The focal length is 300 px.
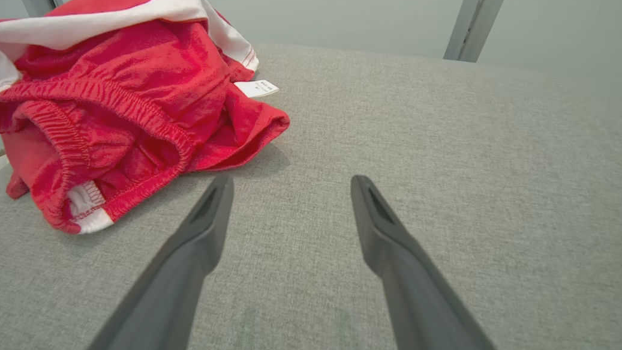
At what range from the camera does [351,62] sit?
14.47 inches

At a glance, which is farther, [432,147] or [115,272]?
[432,147]

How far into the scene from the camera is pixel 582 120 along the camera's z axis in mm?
295

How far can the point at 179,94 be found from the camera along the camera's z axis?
7.13 inches

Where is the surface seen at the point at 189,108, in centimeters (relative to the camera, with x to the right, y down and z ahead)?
(-8.2, -4.5, 19.0)

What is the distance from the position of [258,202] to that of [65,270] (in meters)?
0.123

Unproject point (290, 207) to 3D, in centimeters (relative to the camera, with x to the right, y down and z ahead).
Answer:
(-1.4, 2.2, 19.8)

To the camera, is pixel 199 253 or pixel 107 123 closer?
pixel 199 253

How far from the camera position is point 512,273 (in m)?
0.177

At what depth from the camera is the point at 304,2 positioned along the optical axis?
0.638m

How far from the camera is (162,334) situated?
0.190 ft

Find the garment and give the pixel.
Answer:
[109, 100]

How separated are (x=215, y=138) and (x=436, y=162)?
0.176m

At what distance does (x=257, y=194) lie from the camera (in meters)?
0.203

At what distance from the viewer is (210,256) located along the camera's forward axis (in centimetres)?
8.0

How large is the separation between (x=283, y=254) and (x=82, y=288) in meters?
0.117

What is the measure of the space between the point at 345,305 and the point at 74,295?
15.2 centimetres

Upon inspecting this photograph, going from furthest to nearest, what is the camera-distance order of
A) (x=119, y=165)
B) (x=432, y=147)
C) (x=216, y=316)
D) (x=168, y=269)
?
(x=432, y=147), (x=119, y=165), (x=216, y=316), (x=168, y=269)
